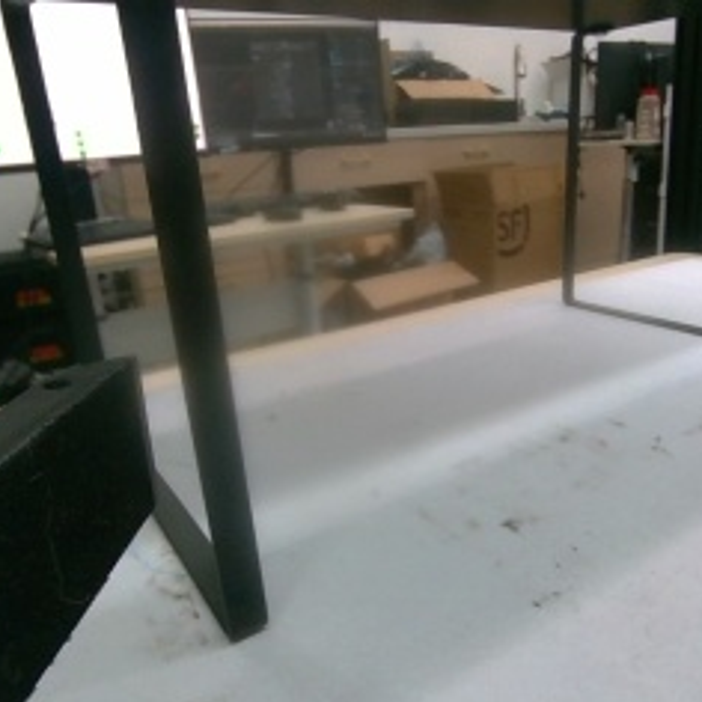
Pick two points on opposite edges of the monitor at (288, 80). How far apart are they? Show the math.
Actual size ~ 48.7 cm
Opposite edges: (200, 85), (382, 76)
Size in the image = sqrt((382 - 200)**2 + (85 - 76)**2) = 182 px
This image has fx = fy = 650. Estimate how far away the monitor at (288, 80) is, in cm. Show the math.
Depth = focal length * actual size / size in the image = 650 * 48.7 / 182 = 173.9 cm
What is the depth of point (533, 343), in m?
0.44
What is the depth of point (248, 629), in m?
0.19
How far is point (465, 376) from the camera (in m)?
0.39
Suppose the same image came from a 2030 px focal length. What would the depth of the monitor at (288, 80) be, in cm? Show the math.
Depth = focal length * actual size / size in the image = 2030 * 48.7 / 182 = 543.2 cm
